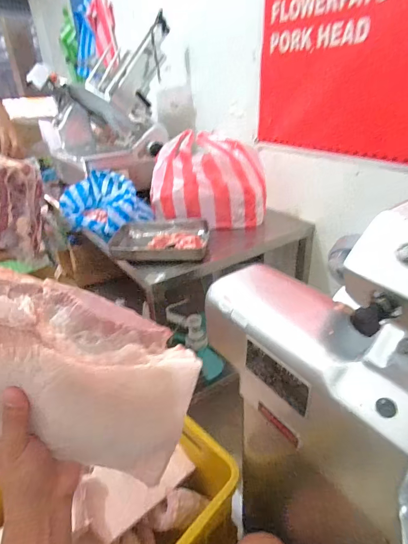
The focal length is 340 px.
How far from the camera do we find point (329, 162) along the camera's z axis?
3.655 ft

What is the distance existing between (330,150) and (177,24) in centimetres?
99.1

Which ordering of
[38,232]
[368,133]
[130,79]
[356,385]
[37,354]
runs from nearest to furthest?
[37,354] → [356,385] → [38,232] → [368,133] → [130,79]

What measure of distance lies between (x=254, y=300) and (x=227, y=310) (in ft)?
0.222

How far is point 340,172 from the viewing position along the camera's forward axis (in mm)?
1096

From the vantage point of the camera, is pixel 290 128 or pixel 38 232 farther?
pixel 290 128

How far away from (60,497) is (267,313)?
380 millimetres

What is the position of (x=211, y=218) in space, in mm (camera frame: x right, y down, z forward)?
(27, -188, 1191)

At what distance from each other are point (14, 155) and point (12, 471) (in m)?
0.845

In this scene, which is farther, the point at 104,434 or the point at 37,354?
the point at 104,434

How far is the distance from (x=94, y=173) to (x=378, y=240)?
1349 millimetres

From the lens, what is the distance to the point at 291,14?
1056mm

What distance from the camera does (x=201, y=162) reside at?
111.1 cm

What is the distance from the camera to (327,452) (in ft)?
1.567

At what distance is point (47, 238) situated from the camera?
262.9 cm

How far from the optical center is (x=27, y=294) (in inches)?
12.20

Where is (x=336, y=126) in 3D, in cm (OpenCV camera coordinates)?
(41.7, -46.0, 106.3)

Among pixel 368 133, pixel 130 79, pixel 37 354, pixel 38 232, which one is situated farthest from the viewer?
pixel 130 79

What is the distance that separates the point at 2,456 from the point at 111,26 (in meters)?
2.507

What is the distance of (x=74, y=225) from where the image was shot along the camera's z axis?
1270mm

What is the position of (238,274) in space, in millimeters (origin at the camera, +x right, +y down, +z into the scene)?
(65, 5, 637)

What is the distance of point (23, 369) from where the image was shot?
31.5 centimetres

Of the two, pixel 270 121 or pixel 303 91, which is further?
pixel 270 121
